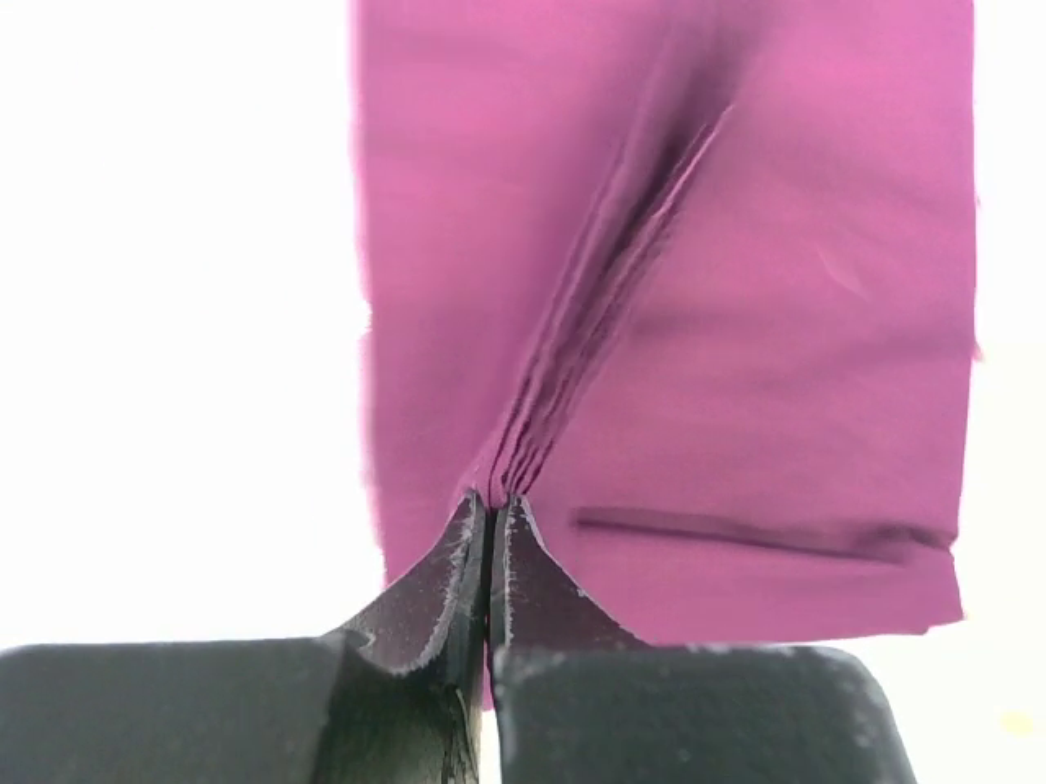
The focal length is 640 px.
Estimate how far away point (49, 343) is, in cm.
25.3
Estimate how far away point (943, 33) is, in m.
0.258
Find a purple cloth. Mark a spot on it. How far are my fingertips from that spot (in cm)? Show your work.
Where the fingertips would meet: pixel (498, 502), depth ≈ 14.8 cm
Purple cloth: pixel (724, 358), depth ≈ 26.3 cm
Forward = object depth - fingertip depth = 26.3 - 14.8 = 11.5 cm
Right of the fingertips ≈ 8.7 cm
Down from the fingertips ≈ -4.0 cm
Total distance = √(forward² + right² + down²) = √(11.5² + 8.7² + (-4.0)²) = 15.0 cm
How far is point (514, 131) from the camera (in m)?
0.245
